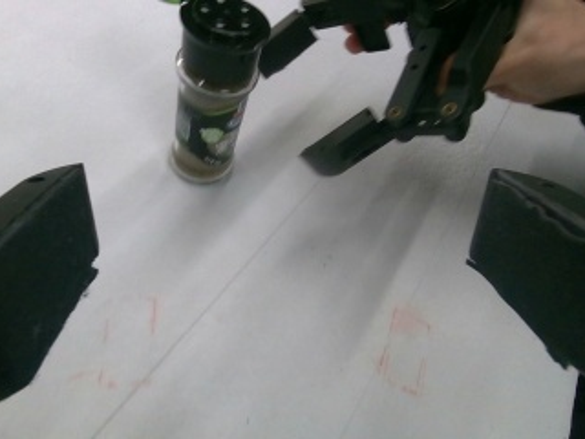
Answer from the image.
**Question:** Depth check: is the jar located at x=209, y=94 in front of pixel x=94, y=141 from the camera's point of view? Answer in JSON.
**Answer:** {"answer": true}

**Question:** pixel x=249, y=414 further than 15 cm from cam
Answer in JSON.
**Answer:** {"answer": true}

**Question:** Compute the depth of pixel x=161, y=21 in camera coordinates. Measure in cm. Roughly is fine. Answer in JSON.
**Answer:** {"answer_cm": 32}

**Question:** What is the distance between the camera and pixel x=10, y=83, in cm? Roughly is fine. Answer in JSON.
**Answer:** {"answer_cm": 25}

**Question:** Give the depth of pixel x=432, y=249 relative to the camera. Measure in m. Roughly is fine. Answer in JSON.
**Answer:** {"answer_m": 0.28}

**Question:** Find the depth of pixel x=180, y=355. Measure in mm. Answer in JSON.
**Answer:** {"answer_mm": 193}

